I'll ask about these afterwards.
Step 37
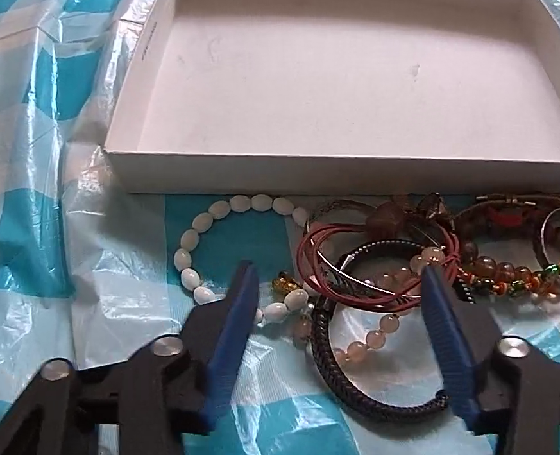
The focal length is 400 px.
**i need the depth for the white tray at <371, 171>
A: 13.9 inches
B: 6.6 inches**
B

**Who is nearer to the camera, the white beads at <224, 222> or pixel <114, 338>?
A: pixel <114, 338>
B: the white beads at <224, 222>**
A

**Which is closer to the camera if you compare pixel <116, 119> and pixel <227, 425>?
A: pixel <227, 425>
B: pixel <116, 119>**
A

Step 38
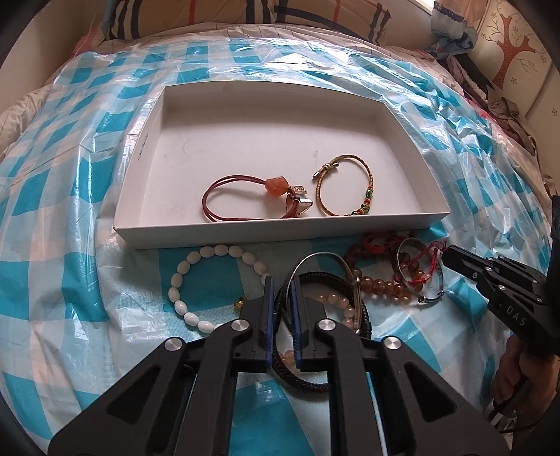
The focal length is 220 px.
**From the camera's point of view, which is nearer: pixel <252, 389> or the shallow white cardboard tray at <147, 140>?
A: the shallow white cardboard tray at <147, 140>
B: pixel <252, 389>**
B

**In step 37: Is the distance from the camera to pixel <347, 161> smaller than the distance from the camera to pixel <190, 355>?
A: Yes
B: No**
B

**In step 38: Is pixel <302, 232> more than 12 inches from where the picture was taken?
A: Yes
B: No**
B

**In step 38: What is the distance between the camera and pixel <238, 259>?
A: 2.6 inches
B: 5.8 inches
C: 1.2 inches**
B

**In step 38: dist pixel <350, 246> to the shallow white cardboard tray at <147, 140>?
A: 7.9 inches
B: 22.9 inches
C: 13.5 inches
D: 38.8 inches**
A

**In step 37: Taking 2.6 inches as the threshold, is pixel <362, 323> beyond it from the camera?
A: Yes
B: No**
A

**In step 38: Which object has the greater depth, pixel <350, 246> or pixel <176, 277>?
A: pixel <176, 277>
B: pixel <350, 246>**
B

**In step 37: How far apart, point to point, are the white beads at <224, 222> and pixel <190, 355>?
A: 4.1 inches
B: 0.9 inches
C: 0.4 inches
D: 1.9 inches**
A

